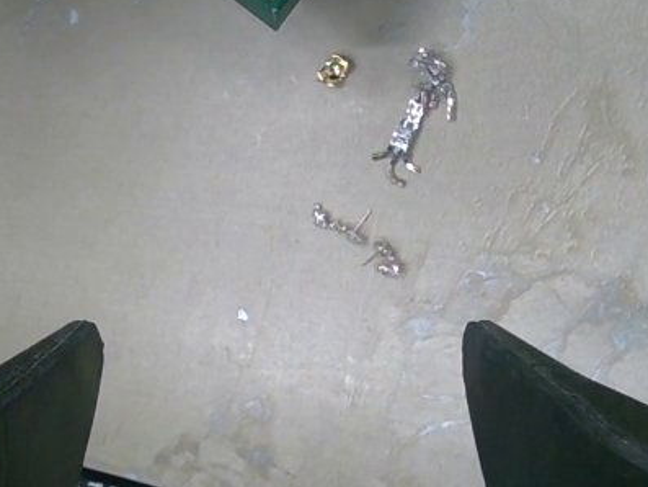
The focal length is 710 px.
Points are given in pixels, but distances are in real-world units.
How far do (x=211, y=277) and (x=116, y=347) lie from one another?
68mm

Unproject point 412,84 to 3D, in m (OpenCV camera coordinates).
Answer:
(0.035, -0.064, 0.290)

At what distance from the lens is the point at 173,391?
34.4 centimetres

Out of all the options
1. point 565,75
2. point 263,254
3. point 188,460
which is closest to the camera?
point 565,75

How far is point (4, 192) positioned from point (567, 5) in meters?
0.281

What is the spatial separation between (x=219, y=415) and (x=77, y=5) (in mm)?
208

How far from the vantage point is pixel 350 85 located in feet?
0.978

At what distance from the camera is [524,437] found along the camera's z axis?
0.113m

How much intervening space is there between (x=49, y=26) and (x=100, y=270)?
122 millimetres

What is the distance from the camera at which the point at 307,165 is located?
12.13 inches

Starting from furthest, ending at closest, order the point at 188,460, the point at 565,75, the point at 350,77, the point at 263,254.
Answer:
the point at 188,460, the point at 263,254, the point at 350,77, the point at 565,75

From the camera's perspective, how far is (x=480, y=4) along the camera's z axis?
27.8cm

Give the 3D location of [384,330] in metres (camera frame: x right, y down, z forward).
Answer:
(0.025, 0.038, 0.306)

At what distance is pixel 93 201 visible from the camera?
34.6 centimetres

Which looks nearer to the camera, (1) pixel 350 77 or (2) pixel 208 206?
(1) pixel 350 77

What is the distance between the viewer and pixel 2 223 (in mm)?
367

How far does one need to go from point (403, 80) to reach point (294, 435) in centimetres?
16.5

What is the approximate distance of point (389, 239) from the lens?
300 millimetres

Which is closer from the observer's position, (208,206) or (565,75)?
(565,75)

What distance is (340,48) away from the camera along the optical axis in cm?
29.8

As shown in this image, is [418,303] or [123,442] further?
[123,442]

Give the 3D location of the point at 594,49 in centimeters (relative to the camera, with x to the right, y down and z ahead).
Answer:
(9.9, -7.1, 26.7)
